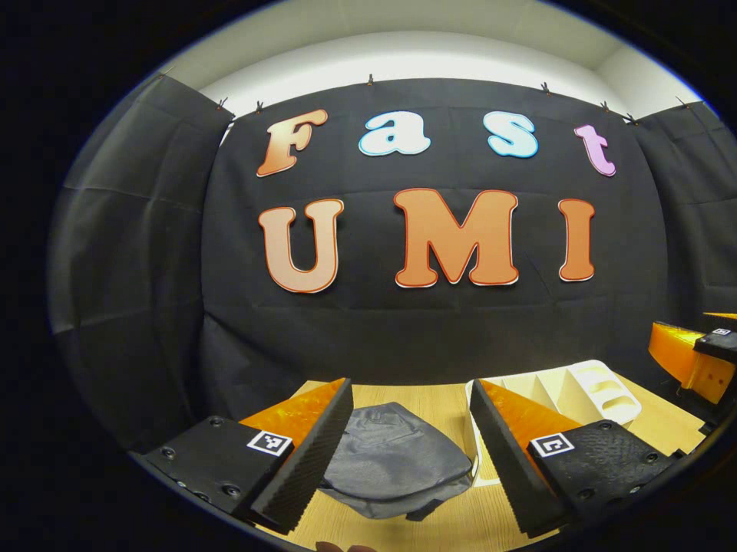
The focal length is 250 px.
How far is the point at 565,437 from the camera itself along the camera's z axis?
4.9cm

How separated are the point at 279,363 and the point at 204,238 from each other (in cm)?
63.3

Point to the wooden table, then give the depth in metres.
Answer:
(411, 406), 0.626 metres

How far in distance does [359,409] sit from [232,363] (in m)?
0.611

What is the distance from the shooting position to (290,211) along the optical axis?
73.7 cm

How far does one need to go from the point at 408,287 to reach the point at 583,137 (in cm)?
90.3

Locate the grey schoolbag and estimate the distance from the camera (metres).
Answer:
(392,460), 0.378 metres

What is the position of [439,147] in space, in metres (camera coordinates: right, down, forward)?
(0.200, -0.453, 0.636)

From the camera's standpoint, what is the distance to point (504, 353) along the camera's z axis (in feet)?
2.216

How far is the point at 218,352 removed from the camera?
855 mm

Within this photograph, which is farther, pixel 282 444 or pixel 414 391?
pixel 414 391

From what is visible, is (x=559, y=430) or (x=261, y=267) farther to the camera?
(x=261, y=267)

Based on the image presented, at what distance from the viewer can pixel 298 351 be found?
825 mm

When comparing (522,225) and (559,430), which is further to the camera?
(522,225)

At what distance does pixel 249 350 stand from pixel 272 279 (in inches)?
15.20

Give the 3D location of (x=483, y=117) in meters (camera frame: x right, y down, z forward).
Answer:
(0.345, -0.602, 0.581)

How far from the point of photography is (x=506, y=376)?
1.469ft

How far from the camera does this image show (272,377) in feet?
2.882

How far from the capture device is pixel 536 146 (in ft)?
1.792
